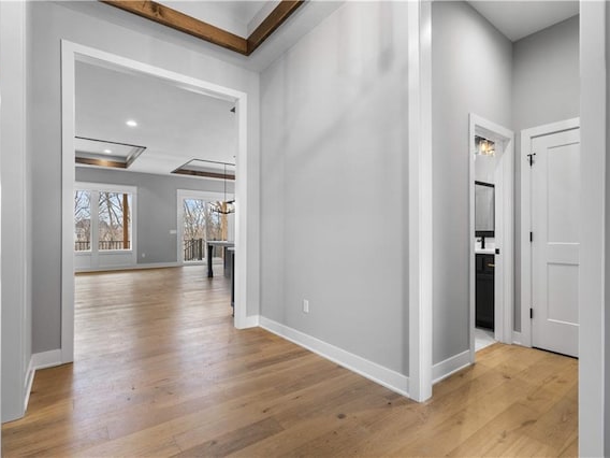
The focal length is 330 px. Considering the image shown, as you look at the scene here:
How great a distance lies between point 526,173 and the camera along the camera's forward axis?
3.07 meters

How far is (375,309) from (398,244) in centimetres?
51

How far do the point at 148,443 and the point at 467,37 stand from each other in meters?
3.54

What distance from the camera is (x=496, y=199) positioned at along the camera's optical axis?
10.6 ft

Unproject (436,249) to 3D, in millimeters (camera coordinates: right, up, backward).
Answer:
(966, -154, -2390)

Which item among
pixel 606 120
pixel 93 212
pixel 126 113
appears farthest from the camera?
pixel 93 212

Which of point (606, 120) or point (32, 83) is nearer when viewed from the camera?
point (606, 120)

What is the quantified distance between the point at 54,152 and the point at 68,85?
54cm

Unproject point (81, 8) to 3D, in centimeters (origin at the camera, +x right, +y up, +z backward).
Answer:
(-178, 175, -267)

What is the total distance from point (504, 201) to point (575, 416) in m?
1.94

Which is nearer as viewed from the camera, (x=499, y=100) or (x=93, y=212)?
(x=499, y=100)

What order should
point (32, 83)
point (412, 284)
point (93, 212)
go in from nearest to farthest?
point (412, 284), point (32, 83), point (93, 212)

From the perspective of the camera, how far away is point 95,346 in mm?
2982

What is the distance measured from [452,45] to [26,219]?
3207 millimetres

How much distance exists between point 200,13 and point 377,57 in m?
1.82

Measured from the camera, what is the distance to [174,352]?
2852 mm

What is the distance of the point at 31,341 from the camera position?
8.08ft

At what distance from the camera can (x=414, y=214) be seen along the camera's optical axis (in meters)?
2.03

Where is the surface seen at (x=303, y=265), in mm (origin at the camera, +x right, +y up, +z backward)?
(-11, -334, -3064)

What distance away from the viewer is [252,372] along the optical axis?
2.43 meters

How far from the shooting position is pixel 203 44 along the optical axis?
3206 millimetres

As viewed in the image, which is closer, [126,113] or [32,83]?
[32,83]

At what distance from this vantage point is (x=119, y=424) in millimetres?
1774
